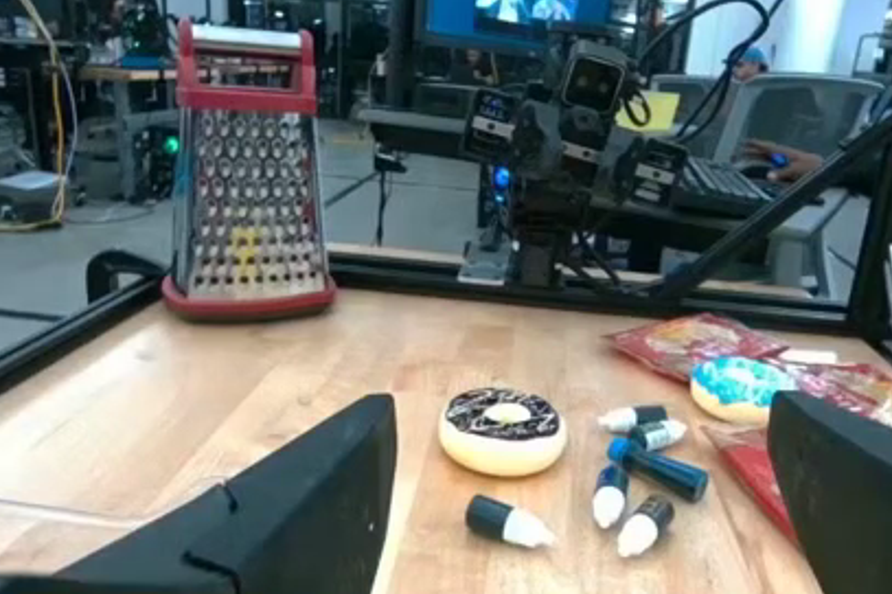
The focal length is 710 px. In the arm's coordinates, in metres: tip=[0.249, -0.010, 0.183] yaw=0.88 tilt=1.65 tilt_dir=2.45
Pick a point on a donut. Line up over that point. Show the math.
Donut: pixel (500, 426)
Where the gripper would land: below the picture
Gap right in the picture ~ -0.004 m
Gap up in the picture ~ 0.311 m
Picture right, in the arm's axes = (cos(yaw), sin(yaw)) = (cos(0.88), sin(0.88)) = (0.637, 0.771)
Picture up, in the arm's axes = (-sin(yaw), cos(yaw)) = (-0.771, 0.637)
Move = gap right * picture right + gap up * picture up = -0.004 * (0.637, 0.771) + 0.311 * (-0.771, 0.637) = (-0.242, 0.195) m
Goal = tip + move = (0.249, -0.010) + (-0.242, 0.195) = (0.007, 0.185) m
Distance to move = sqrt((-0.242)**2 + 0.195**2) = 0.311 m
Already lined up (within 0.02 m)? 0.311 >= 0.02, so no
